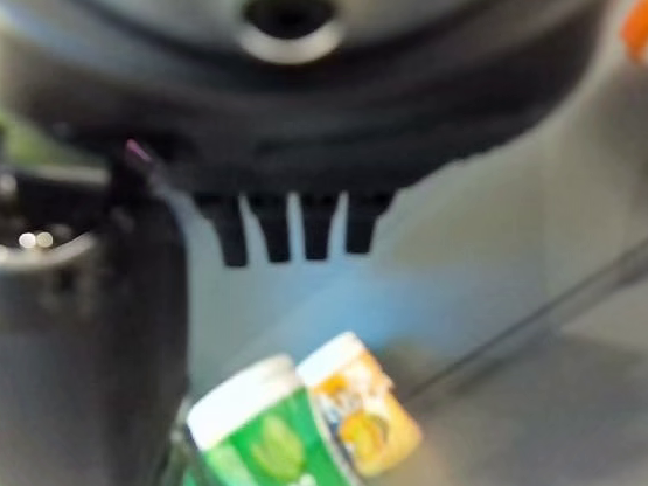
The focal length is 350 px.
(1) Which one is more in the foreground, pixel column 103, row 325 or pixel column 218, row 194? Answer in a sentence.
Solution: That's pixel column 103, row 325.
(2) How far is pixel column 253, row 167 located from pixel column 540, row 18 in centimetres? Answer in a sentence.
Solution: I get 4.6 cm.
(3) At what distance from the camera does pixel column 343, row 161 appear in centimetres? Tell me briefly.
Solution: Looks like 6.3 cm.
